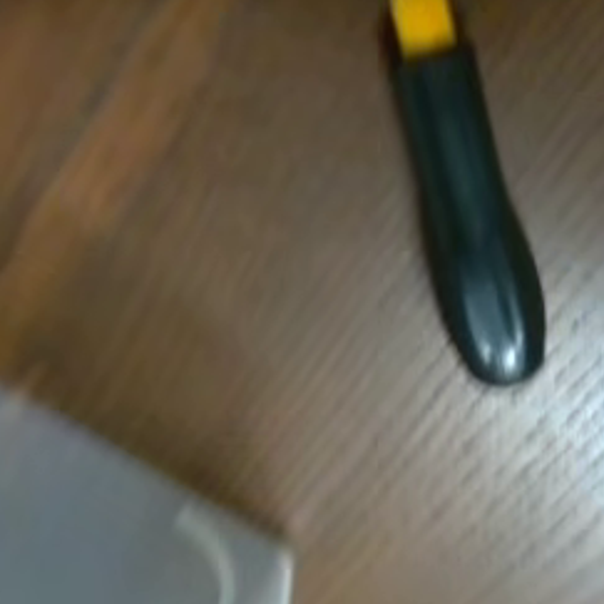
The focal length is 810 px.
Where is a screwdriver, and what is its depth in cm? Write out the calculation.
Location: (480, 254)
Edges: (414, 166), (497, 148)
Span in the image = sqrt((497 - 414)**2 + (166 - 148)**2) = 85 px
Physical span ~ 1.8 cm
Depth = focal length * physical span / span in the image = 810 * 1.8 / 85 = 17.2 cm
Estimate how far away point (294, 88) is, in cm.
17.8
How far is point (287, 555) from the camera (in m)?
0.232
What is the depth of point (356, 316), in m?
0.200
